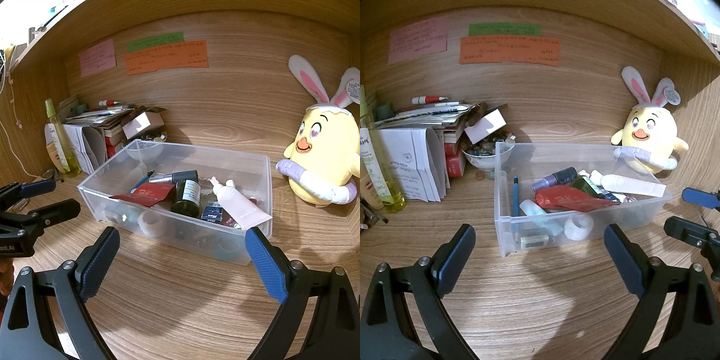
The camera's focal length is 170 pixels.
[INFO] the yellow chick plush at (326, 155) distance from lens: 179 millimeters.
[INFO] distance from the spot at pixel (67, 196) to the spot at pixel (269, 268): 403 millimeters.
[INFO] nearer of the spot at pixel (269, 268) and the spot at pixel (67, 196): The spot at pixel (269, 268).
